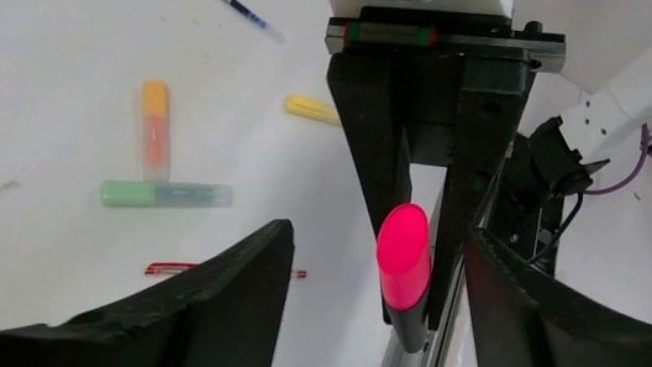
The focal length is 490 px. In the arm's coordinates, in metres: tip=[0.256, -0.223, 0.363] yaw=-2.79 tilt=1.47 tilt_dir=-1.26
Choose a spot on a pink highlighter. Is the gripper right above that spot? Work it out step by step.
Pink highlighter: pixel (404, 234)
Going straight down, the gripper lands at: (368, 241)
Error right in the picture ≈ 0.011 m
Error up in the picture ≈ 0.003 m
Picture right, in the arm's axes = (cos(yaw), sin(yaw)) = (cos(-2.79), sin(-2.79)) = (-0.939, -0.344)
Picture up, in the arm's axes = (-sin(yaw), cos(yaw)) = (0.344, -0.939)
Move = error right × picture right + error up × picture up = 0.011 × (-0.939, -0.344) + 0.003 × (0.344, -0.939) = (-0.009, -0.007) m
Target = tip + move = (0.256, -0.223) + (-0.009, -0.007) = (0.247, -0.230) m
Distance to move = √((-0.009)² + (-0.007)²) = 0.011 m
Lined up (within 0.02 m)? 0.011 < 0.02, so yes
